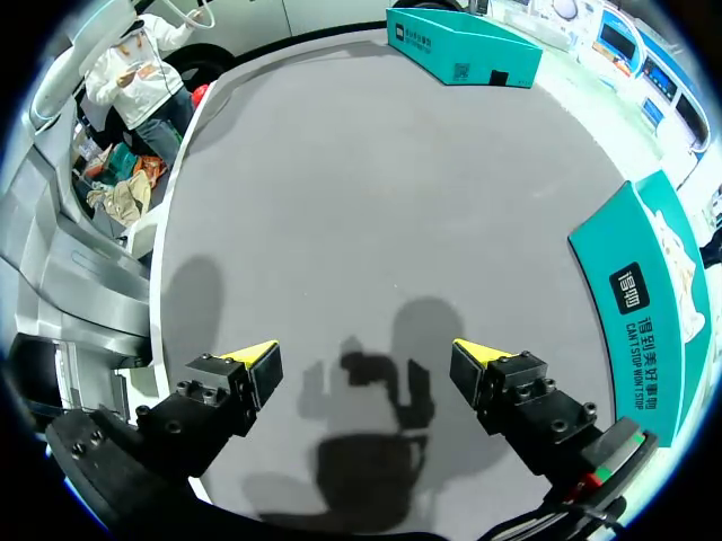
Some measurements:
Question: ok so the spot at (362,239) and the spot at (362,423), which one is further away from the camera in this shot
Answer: The spot at (362,239)

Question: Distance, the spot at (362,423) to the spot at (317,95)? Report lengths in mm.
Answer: 568 mm

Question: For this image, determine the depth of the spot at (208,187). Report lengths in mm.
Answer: 344 mm

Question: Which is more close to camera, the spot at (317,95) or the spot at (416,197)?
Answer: The spot at (416,197)

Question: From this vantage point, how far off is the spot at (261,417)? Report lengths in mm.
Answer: 206 mm

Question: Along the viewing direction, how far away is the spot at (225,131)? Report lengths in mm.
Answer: 410 mm

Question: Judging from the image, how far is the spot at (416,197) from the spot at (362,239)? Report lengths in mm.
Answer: 89 mm

